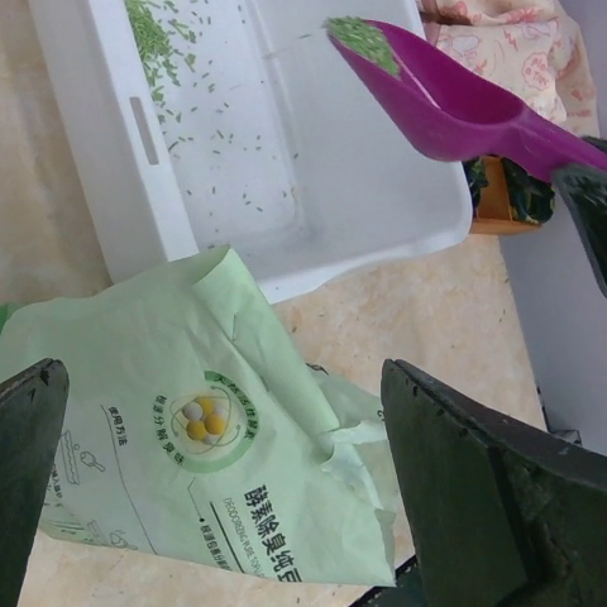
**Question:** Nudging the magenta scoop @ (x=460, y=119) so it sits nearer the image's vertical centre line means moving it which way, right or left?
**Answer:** left

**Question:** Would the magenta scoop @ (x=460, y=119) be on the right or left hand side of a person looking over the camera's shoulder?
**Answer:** right

